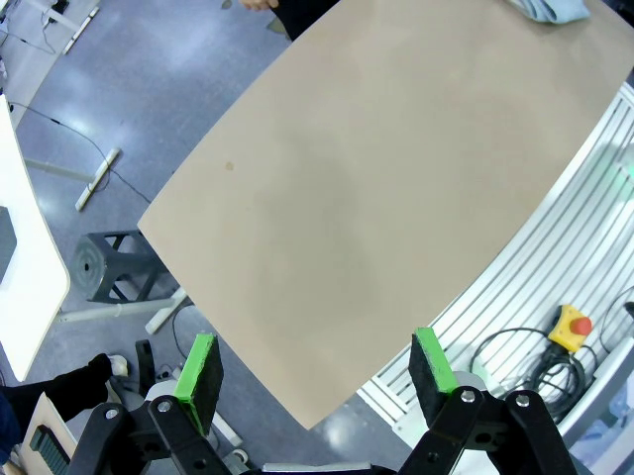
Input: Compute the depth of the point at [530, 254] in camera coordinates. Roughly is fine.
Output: 0.68 m
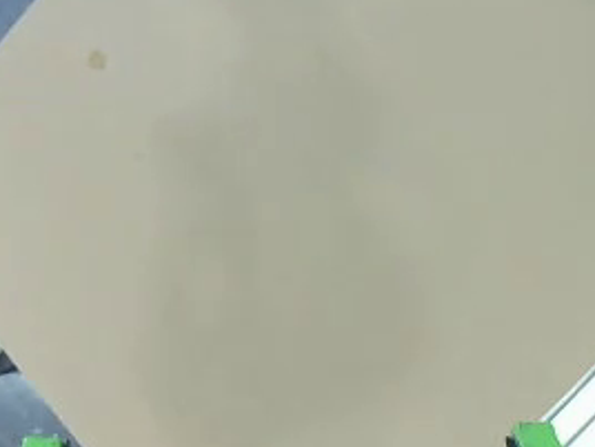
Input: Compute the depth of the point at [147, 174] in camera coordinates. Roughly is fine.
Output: 0.70 m
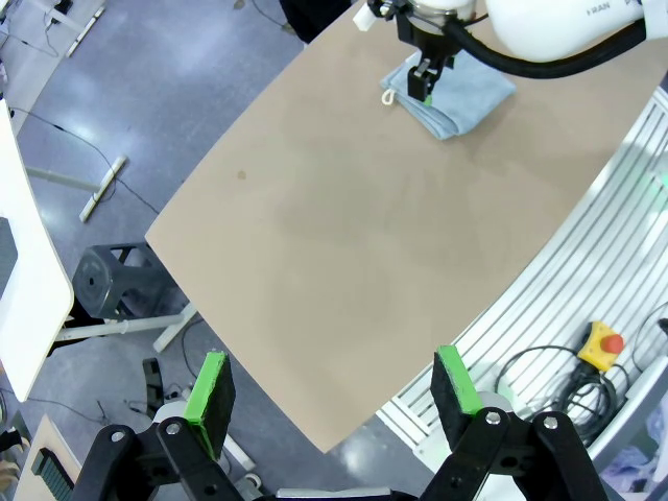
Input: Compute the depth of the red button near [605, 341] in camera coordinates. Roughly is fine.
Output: 0.57 m
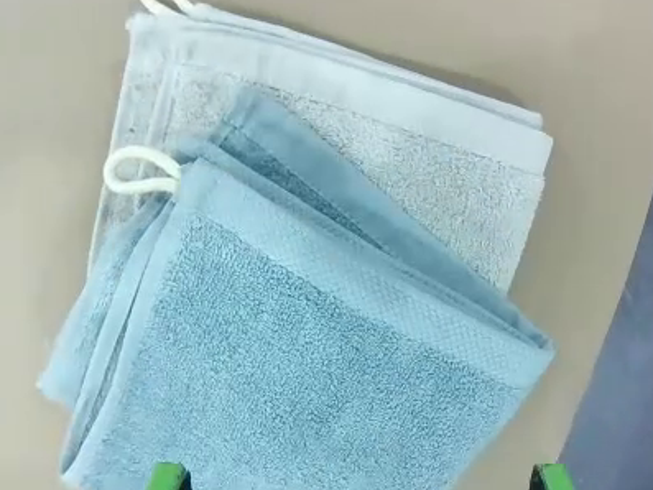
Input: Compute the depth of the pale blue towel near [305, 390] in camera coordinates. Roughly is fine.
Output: 0.24 m
